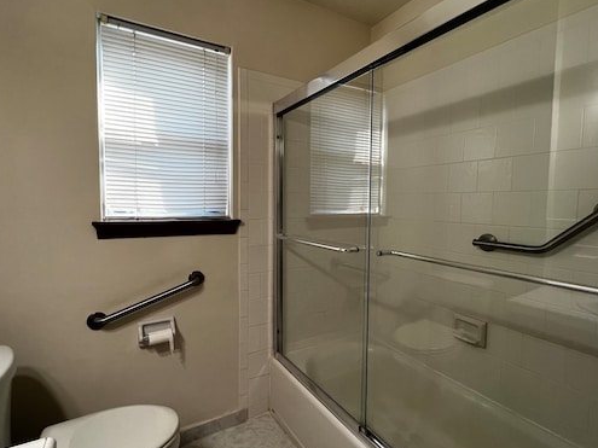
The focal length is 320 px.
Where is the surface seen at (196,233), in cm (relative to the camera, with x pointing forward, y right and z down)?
(157, -51, 5)

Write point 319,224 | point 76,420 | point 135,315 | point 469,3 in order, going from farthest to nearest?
point 319,224 > point 135,315 > point 76,420 > point 469,3

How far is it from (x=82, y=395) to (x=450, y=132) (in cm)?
214

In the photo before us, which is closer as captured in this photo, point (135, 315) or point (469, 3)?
point (469, 3)

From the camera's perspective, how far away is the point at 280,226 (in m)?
1.83

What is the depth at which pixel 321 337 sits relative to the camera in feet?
6.17

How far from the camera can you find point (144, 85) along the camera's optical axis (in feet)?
4.69

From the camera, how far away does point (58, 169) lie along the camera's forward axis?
4.18 ft

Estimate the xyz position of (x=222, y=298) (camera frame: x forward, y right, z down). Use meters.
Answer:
(1.68, -0.40, 0.39)

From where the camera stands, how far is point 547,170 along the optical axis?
132 centimetres

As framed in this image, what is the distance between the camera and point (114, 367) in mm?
1442

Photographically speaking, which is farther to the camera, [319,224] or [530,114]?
[319,224]

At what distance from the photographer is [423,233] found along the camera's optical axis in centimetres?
178

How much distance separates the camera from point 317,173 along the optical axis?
1.89 meters

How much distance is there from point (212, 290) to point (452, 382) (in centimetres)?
131

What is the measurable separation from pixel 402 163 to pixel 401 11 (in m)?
0.90

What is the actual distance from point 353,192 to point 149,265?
3.66 ft

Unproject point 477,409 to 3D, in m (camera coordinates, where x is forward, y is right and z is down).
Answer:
(1.50, 0.84, 0.88)

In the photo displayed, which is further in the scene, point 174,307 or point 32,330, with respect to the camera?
point 174,307

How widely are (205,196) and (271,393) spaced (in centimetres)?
118

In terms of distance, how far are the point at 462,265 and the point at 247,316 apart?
1.13 meters

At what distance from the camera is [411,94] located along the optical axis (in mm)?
1785

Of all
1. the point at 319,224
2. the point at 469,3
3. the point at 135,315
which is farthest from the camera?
the point at 319,224
